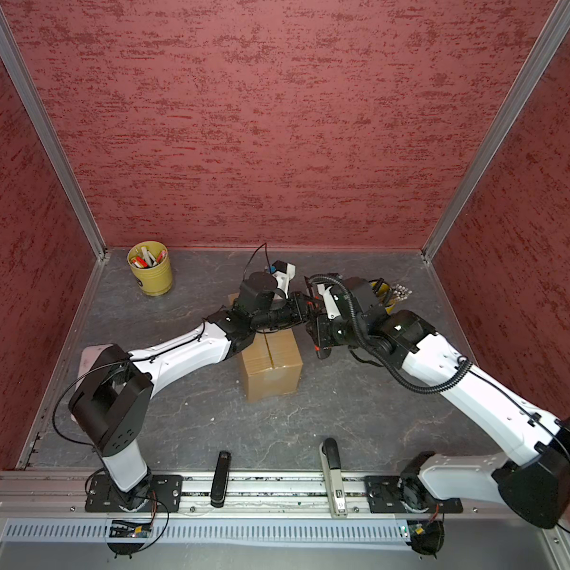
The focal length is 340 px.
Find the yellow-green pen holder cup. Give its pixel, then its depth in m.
(155, 278), 1.002 m
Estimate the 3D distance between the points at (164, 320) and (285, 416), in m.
0.453
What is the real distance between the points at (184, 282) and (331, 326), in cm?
60.4
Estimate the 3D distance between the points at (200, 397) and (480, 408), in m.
0.639
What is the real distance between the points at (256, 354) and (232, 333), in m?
0.198
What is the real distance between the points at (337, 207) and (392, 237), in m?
0.262
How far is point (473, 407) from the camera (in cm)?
46.2
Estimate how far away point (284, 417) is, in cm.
86.7
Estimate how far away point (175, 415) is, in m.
0.870
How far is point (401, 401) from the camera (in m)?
0.894
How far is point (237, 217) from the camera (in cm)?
114.9
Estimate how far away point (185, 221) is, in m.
1.162
